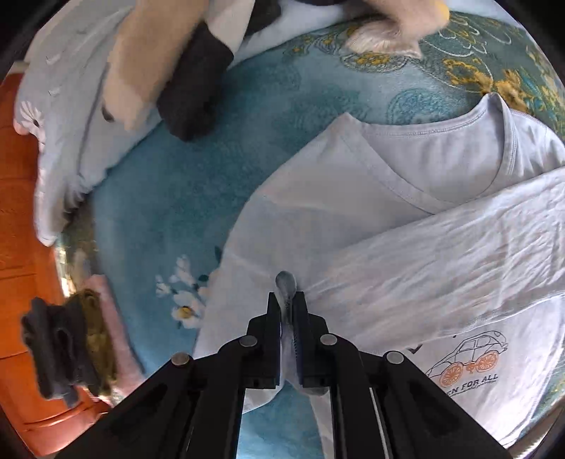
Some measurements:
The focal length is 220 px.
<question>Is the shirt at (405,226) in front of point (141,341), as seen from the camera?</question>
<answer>Yes</answer>
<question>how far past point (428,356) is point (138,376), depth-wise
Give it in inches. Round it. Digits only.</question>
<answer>5</answer>
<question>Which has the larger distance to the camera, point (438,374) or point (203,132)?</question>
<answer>point (203,132)</answer>
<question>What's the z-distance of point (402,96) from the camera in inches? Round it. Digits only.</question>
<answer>5</answer>
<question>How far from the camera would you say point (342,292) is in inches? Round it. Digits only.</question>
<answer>6</answer>
